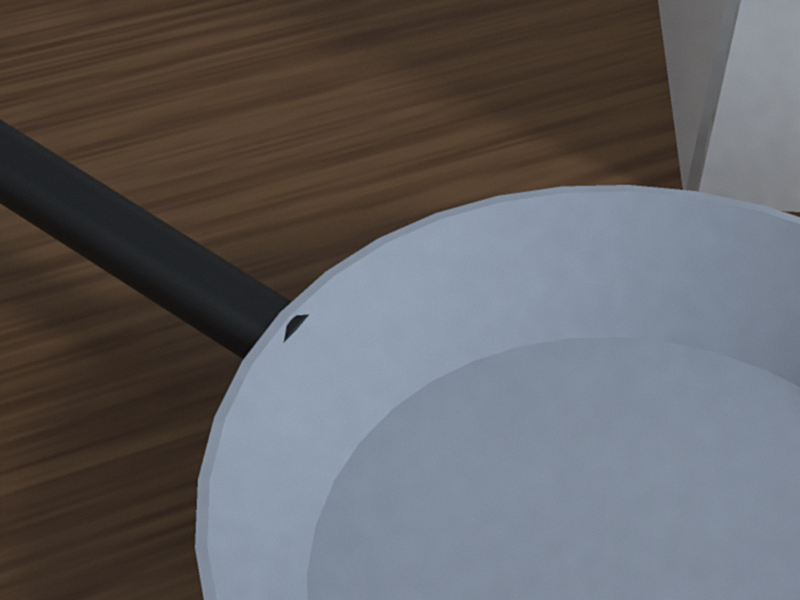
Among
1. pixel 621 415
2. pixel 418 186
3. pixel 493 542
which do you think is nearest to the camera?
pixel 493 542

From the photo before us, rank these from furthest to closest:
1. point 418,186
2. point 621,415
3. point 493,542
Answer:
point 418,186
point 621,415
point 493,542

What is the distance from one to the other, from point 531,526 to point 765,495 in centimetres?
7.0

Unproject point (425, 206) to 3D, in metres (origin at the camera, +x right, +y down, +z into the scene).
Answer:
(0.009, -0.033, 0.520)

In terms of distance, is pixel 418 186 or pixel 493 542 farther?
pixel 418 186

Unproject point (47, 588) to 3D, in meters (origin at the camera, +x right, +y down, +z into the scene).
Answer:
(-0.097, 0.080, 0.408)

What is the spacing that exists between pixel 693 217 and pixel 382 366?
10.8 centimetres

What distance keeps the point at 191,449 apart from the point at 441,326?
8.5 centimetres

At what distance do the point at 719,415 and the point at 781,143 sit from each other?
106 millimetres

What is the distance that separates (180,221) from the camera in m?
0.51

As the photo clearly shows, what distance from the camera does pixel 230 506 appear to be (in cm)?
38.4

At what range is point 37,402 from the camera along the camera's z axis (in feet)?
1.49

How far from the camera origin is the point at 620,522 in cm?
42.3

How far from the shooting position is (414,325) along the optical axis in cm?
45.2

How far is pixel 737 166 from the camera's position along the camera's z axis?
0.51 meters

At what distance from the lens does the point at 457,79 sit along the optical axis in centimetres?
57.1

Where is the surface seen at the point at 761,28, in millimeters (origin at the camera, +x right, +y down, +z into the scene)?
(114, -86, 467)

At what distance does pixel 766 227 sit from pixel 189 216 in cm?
19.5

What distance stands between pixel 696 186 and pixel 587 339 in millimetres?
85

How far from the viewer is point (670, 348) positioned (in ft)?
1.54

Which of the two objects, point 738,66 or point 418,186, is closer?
point 738,66

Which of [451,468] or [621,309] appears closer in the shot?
[451,468]

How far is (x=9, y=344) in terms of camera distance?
47.1 cm
